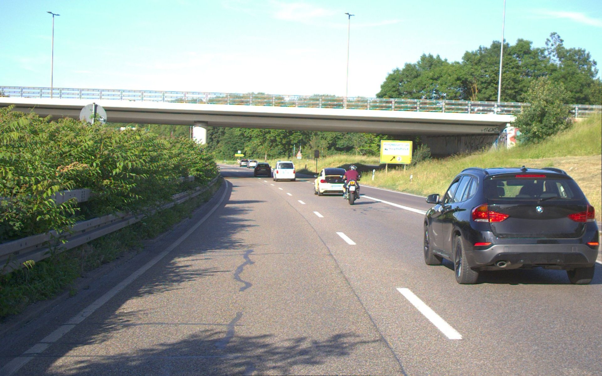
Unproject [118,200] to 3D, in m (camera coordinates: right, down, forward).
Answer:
(-2.80, 0.25, 16.66)

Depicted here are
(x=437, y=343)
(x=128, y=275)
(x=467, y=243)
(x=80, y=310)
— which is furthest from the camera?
(x=128, y=275)

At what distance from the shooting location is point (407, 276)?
15.2 metres

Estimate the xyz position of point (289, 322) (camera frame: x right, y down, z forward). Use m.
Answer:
(-0.09, 1.36, 10.61)

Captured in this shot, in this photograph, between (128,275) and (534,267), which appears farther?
(128,275)

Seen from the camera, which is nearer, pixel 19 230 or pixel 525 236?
pixel 19 230

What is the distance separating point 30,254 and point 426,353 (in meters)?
4.73

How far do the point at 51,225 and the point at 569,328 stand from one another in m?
5.84

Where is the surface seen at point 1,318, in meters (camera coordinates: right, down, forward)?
(-2.69, 1.20, 9.70)

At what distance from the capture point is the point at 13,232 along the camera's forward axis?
34.3ft

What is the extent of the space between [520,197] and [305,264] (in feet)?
16.8

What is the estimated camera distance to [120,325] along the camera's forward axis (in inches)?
409

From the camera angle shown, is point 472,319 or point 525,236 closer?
point 472,319

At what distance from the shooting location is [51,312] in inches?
437

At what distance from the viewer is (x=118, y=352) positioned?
8869 millimetres

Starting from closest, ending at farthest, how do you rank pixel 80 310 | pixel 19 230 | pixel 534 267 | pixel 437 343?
pixel 437 343 < pixel 19 230 < pixel 80 310 < pixel 534 267

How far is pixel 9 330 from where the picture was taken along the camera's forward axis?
31.6 ft

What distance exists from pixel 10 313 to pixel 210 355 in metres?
2.26

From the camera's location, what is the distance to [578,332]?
33.2 ft

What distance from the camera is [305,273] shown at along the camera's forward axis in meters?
15.4

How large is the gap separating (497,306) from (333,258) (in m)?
6.11

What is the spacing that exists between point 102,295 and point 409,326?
13.8 feet

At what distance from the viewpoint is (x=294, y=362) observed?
8.45m
